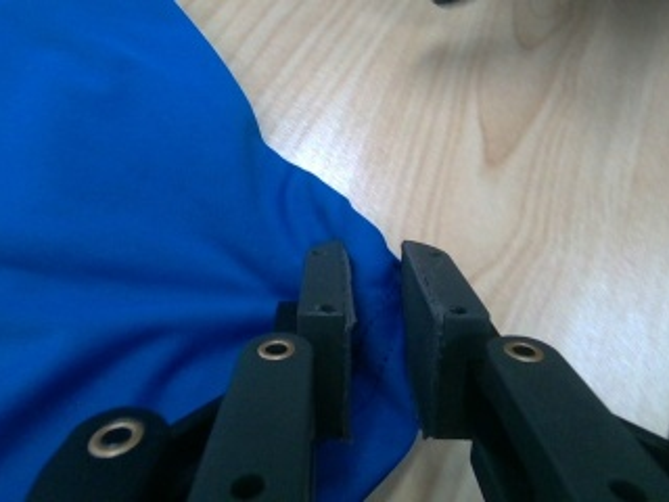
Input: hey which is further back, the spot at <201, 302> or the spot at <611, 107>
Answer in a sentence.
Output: For the spot at <201, 302> versus the spot at <611, 107>, the deeper object is the spot at <611, 107>.
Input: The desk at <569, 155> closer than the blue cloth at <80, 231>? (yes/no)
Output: no
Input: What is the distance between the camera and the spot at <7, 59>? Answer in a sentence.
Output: The distance between the lens and the spot at <7, 59> is 13.2 centimeters.
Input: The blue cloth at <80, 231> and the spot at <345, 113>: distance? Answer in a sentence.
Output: The segment joining the blue cloth at <80, 231> and the spot at <345, 113> has a length of 8.4 centimeters.
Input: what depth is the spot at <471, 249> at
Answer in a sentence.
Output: In this image, the depth of the spot at <471, 249> is roughly 12.3 centimeters.
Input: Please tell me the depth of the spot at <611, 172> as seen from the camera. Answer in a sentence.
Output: Seen from the camera, the spot at <611, 172> lies at a depth of 13.7 centimeters.
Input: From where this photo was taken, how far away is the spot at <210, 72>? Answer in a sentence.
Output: The z-distance from the camera to the spot at <210, 72> is 13.9 centimeters.
